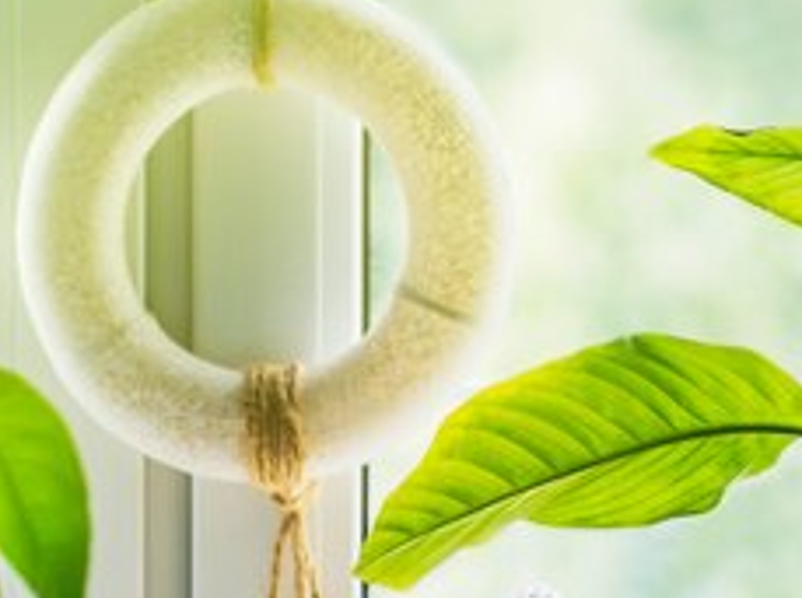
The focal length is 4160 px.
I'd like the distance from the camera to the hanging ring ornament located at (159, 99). 1.86 metres
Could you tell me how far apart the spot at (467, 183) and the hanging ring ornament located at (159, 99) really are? 0.14 metres
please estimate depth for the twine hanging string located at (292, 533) 1.92 metres
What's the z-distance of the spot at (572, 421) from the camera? 1.72 metres
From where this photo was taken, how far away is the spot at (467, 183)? 1.87 metres
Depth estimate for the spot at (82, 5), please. 1.93 metres
